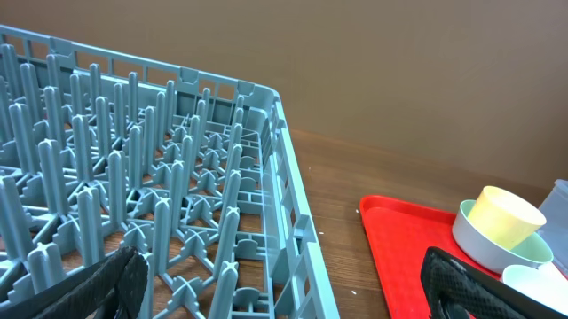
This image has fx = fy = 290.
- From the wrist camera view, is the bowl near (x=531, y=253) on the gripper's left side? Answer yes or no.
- No.
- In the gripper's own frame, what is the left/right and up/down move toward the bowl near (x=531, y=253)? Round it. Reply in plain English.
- Aligning the claw with the bowl near (x=531, y=253) in the tool frame takes 33cm to the right and 21cm down.
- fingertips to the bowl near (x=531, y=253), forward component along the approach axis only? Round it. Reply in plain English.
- The approach-axis offset between the TCP and the bowl near (x=531, y=253) is 22cm.
